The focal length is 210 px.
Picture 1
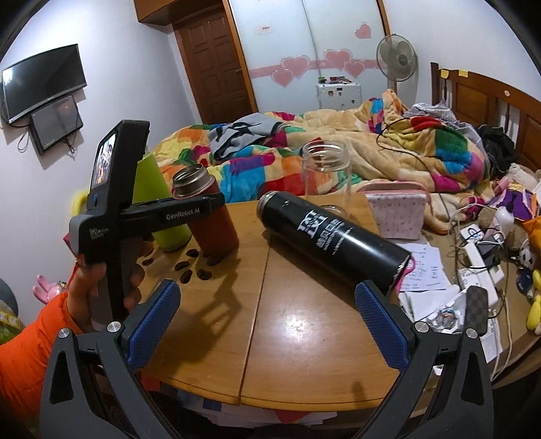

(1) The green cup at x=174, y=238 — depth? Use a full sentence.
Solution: The camera is separated from the green cup at x=174, y=238 by 12.7 in.
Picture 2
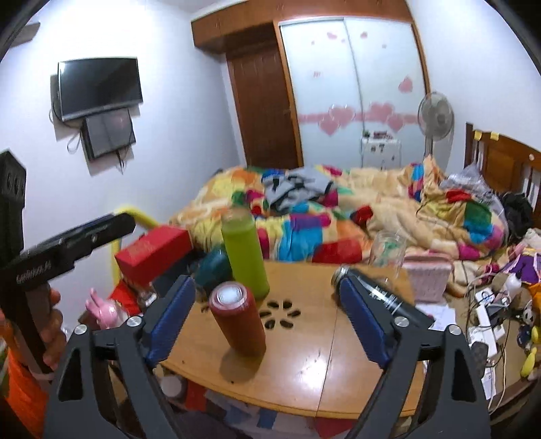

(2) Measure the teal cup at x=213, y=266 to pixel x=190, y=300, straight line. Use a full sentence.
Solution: Pixel x=190, y=300 lies at a distance from the teal cup at x=213, y=266 of about 13.1 in.
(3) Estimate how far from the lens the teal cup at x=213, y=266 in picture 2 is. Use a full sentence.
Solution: The range from the camera to the teal cup at x=213, y=266 in picture 2 is 17.1 in.
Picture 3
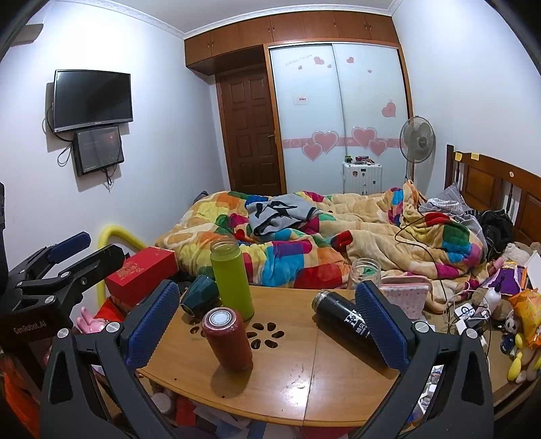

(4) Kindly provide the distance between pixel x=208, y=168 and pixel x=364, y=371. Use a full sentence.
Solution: Measured in 3D, the distance from pixel x=208, y=168 to pixel x=364, y=371 is 109.8 in.
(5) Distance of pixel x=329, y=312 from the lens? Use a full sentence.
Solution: Pixel x=329, y=312 appears at a camera distance of 14.1 in.
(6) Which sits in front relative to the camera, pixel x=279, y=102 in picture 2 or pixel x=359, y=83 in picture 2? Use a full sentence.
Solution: Between pixel x=279, y=102 in picture 2 and pixel x=359, y=83 in picture 2, the one closer to the camera is pixel x=359, y=83 in picture 2.
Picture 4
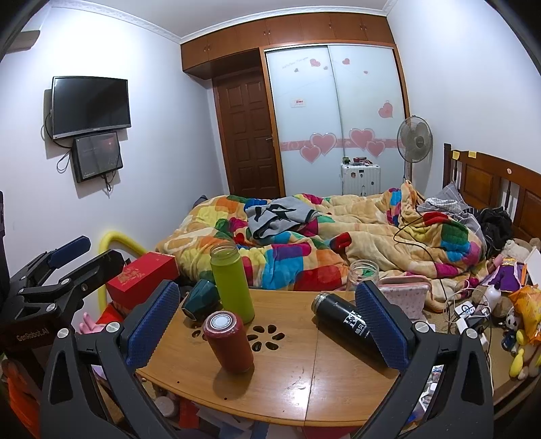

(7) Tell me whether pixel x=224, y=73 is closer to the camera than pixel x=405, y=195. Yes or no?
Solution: no
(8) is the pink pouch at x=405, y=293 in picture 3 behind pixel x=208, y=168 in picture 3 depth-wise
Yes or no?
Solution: no
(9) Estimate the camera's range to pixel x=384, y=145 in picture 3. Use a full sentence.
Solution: In camera coordinates, pixel x=384, y=145 in picture 3 has a depth of 75.0 in.
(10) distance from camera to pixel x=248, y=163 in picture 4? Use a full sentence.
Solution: As far as I can tell, pixel x=248, y=163 in picture 4 is 117.6 in from the camera.
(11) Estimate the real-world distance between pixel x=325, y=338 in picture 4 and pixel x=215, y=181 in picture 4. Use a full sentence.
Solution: Between pixel x=325, y=338 in picture 4 and pixel x=215, y=181 in picture 4, the distance is 111.9 in.
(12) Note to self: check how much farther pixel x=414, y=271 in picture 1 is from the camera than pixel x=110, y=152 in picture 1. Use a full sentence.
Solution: The distance from the camera to pixel x=414, y=271 in picture 1 exceeds that to pixel x=110, y=152 in picture 1 by 9.8 in.
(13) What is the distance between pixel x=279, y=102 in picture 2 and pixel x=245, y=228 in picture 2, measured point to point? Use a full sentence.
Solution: Between pixel x=279, y=102 in picture 2 and pixel x=245, y=228 in picture 2, the distance is 108.2 in.
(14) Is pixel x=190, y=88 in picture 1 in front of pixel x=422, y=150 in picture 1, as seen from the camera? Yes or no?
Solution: no
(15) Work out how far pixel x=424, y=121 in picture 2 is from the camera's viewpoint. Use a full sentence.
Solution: The camera is separated from pixel x=424, y=121 in picture 2 by 46.3 in.
